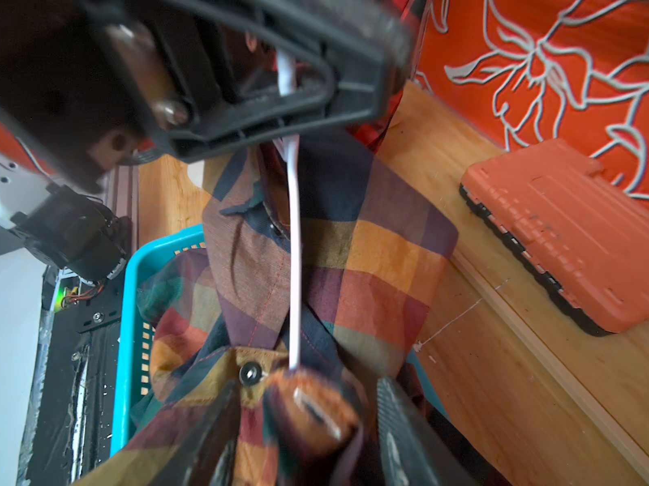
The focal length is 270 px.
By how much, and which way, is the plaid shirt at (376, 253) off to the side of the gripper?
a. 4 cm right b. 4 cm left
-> a.
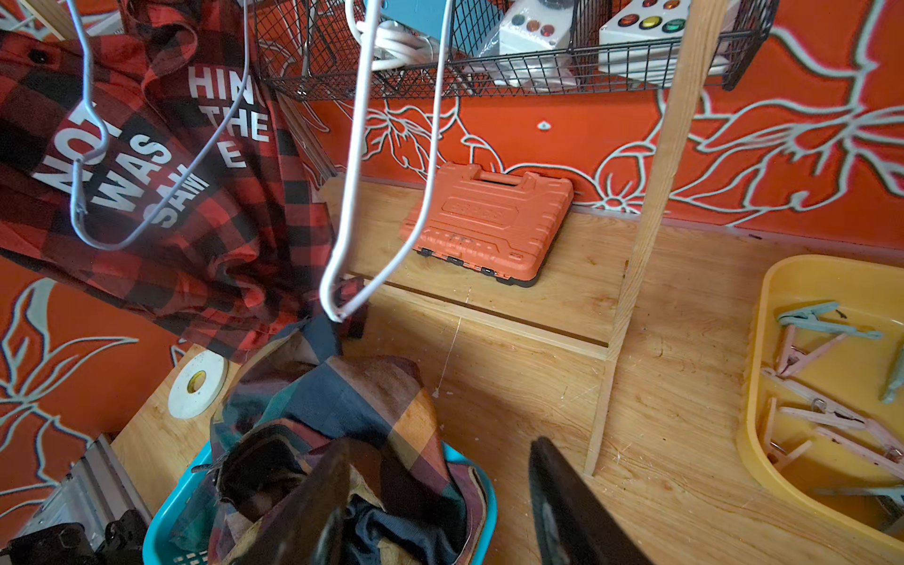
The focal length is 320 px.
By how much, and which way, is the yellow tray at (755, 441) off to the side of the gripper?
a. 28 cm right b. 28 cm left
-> a.
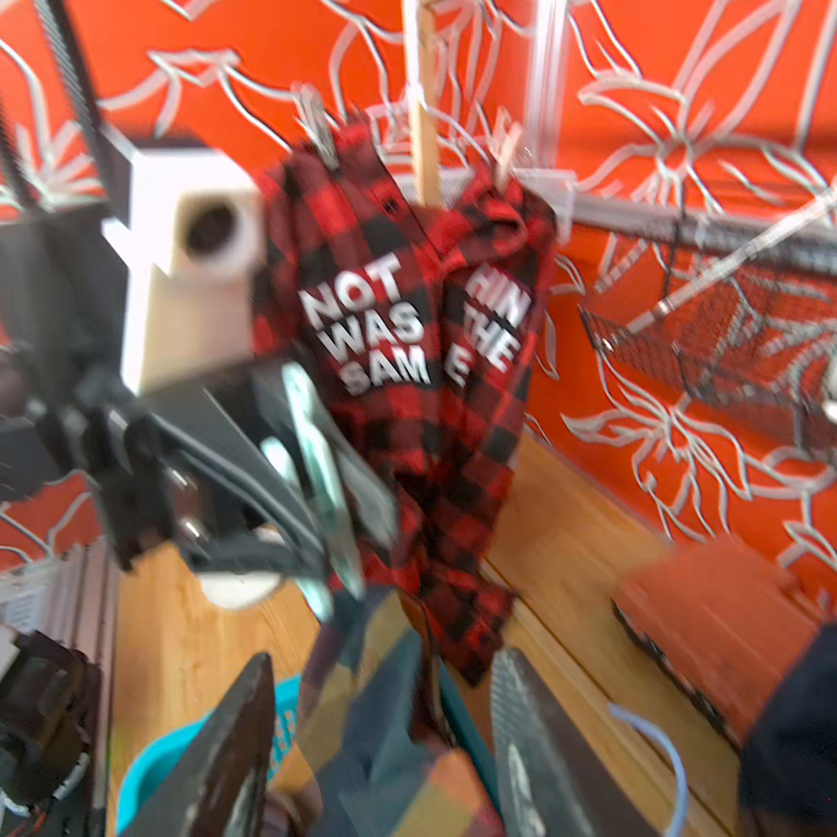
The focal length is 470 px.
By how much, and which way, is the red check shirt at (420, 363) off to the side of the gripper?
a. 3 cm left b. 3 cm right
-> b.
